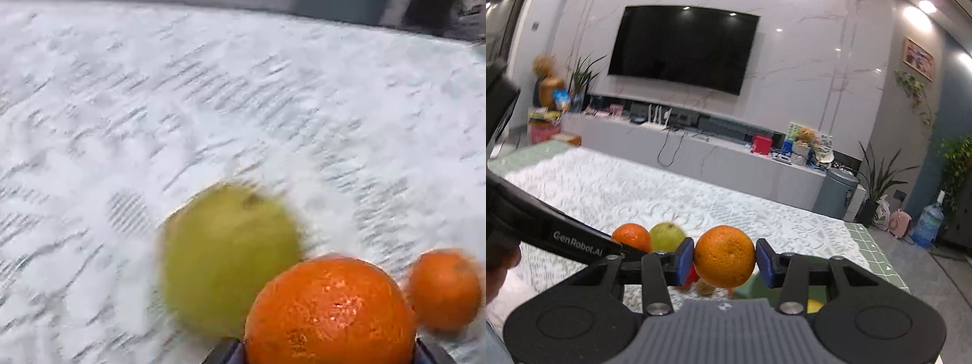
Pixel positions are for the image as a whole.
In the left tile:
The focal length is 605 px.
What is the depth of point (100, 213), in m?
0.301
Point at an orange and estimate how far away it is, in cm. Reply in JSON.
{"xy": [332, 341], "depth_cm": 14.1}
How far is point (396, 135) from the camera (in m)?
0.467
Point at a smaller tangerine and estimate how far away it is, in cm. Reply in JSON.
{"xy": [445, 290], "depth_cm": 29.6}
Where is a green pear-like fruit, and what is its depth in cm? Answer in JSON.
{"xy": [227, 256], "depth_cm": 22.8}
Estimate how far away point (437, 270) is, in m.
0.302
